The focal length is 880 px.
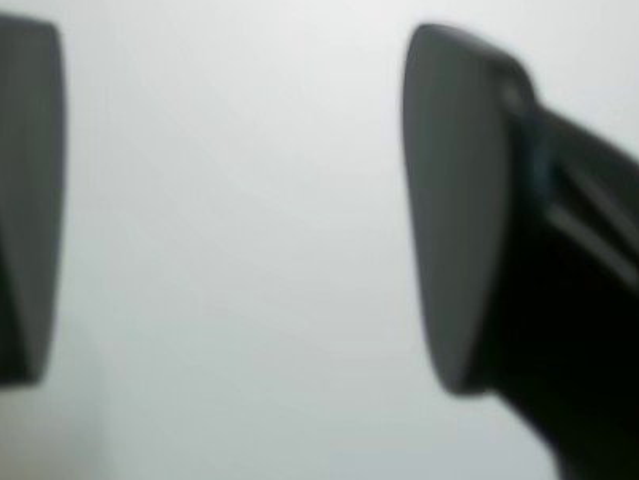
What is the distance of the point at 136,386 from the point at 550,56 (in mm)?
116

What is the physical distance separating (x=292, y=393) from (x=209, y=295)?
0.085ft

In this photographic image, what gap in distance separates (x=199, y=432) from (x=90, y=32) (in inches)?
3.74

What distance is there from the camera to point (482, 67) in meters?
0.085

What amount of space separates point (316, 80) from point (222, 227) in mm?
40

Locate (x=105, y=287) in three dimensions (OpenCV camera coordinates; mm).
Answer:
(-46, 10, 183)

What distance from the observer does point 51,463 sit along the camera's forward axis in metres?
0.174

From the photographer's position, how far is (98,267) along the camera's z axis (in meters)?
0.184

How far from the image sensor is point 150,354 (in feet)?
0.590

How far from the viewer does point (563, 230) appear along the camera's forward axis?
0.079m

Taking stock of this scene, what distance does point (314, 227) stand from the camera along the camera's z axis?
7.41 inches

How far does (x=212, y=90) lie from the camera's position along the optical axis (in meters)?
0.197

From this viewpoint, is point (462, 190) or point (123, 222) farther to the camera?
point (123, 222)

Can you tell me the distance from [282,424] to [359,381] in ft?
0.057

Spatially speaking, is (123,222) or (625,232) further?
(123,222)

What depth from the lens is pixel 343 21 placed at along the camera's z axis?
0.663 ft

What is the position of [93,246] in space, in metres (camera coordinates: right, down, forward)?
(-0.049, 0.001, 0.186)

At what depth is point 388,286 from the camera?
185mm

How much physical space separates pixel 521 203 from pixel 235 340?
4.35 inches

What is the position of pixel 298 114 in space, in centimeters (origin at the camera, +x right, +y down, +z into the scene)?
(-0.5, -2.8, 19.5)
